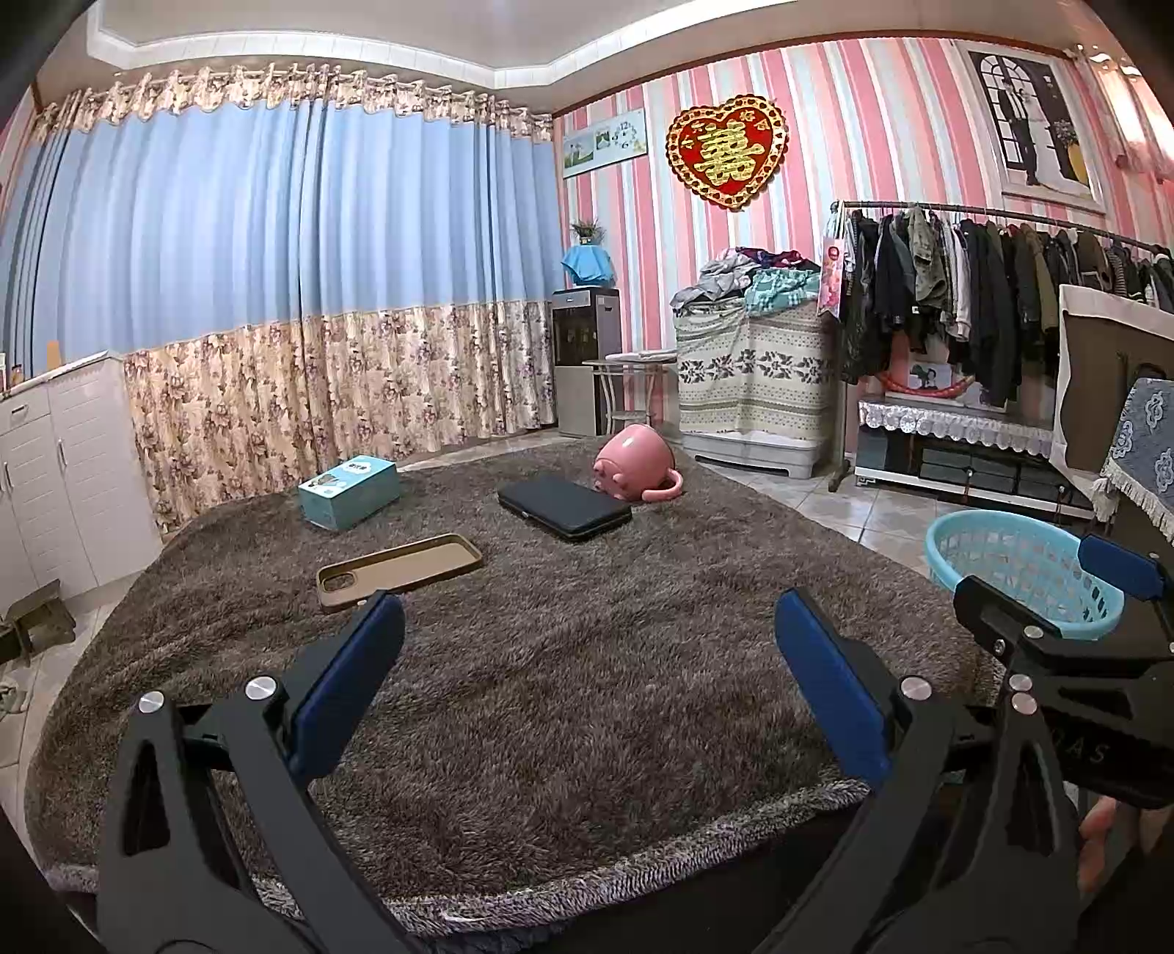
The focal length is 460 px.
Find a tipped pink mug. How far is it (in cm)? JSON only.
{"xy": [635, 463], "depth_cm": 49.3}
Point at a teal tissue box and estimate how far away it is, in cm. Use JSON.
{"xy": [348, 491], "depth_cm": 45.7}
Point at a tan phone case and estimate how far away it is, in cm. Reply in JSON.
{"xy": [400, 572], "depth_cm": 36.8}
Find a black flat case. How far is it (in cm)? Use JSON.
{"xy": [564, 505], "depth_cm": 46.2}
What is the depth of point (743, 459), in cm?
219.8
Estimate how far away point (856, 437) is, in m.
1.948
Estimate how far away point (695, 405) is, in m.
2.315
